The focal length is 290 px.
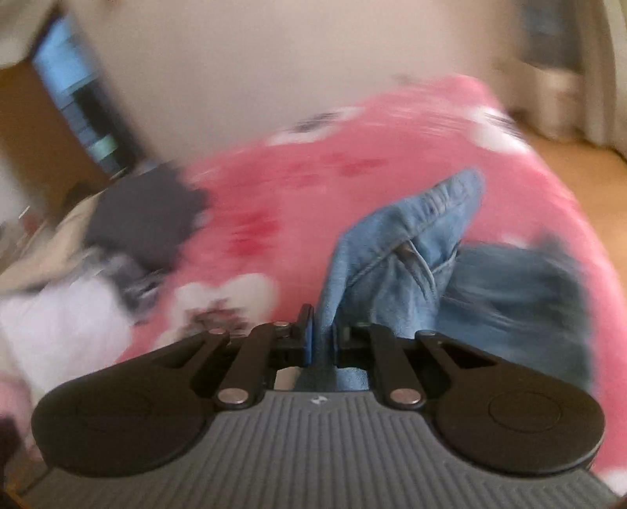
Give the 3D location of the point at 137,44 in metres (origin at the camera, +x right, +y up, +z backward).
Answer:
(-1.053, 1.194, -1.134)

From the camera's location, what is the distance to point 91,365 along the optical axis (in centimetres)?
34.1

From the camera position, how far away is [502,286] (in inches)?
7.63

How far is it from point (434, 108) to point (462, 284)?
1.520 feet

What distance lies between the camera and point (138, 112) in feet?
4.905

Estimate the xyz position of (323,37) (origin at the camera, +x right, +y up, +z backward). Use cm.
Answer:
(1.7, 101.2, -113.0)

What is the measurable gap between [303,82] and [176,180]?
42.88 inches

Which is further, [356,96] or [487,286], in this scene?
[356,96]

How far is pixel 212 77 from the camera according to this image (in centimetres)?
132.1

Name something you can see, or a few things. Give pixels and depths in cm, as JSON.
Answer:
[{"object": "grey garment", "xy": [145, 219], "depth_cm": 45.6}, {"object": "pink bedspread", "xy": [298, 184], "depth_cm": 50.6}]

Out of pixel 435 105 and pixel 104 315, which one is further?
pixel 435 105

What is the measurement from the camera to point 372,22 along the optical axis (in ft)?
3.416

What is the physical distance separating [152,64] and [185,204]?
1402 mm

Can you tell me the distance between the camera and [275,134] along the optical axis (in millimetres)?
748

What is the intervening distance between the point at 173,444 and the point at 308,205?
1.380 ft

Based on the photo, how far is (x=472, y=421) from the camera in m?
0.047

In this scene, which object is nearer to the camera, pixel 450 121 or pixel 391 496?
pixel 391 496

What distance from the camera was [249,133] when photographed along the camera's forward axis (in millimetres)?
1580
